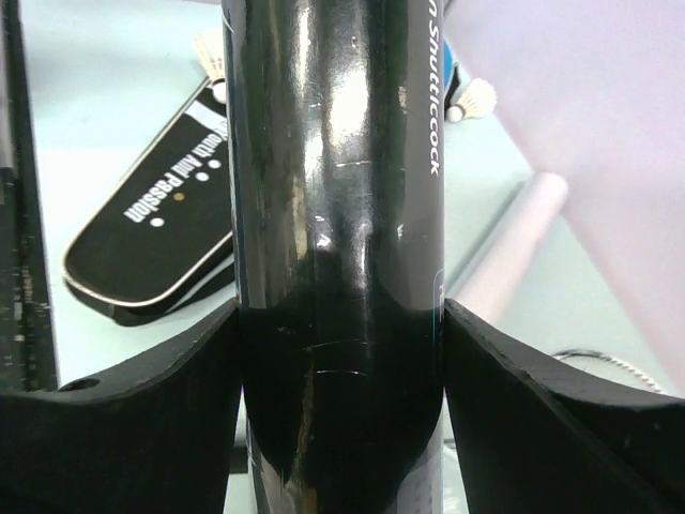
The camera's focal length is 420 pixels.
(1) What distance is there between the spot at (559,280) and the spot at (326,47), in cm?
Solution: 59.1
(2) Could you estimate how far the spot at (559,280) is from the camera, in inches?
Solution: 23.5
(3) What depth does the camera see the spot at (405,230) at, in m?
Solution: 0.109
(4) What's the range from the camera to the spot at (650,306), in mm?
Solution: 593
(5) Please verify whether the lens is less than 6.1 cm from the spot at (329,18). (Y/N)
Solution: N
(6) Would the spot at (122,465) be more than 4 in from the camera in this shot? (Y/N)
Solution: N
